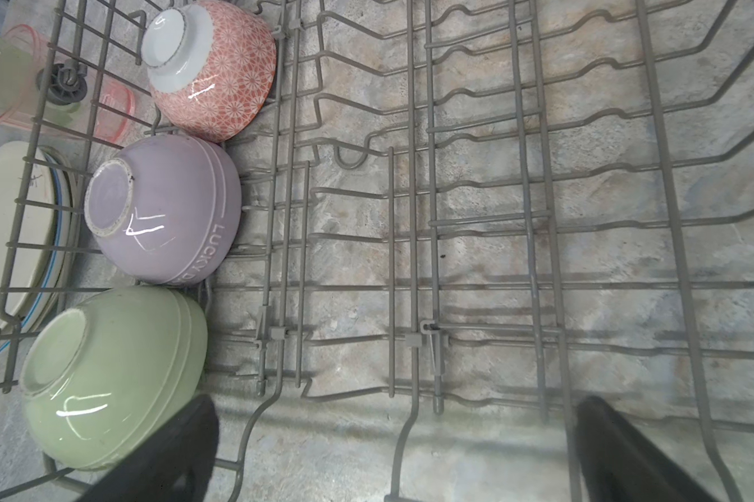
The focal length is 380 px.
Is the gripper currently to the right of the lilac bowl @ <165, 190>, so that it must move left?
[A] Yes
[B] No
[A]
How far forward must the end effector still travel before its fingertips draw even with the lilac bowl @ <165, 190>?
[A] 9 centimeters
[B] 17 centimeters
[B]
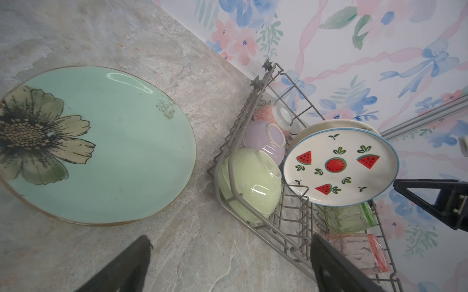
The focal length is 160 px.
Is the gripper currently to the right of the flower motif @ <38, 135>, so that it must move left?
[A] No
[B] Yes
[B]
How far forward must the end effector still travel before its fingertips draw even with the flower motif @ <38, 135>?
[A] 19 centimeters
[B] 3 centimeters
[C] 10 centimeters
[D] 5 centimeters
[C]
